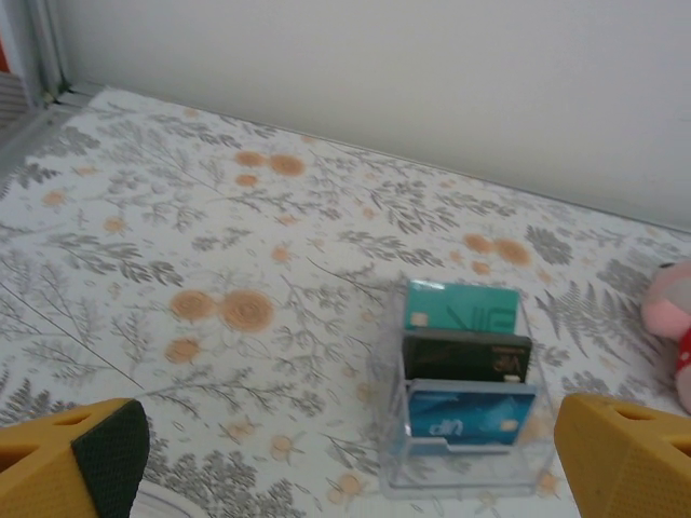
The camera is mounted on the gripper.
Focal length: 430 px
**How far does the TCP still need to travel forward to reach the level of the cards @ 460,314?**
Approximately 18.3 centimetres.

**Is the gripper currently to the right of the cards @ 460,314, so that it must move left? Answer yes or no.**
No

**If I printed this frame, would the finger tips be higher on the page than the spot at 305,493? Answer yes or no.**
Yes.

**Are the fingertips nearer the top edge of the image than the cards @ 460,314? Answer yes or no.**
No.

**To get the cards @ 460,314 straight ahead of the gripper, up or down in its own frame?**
Down.

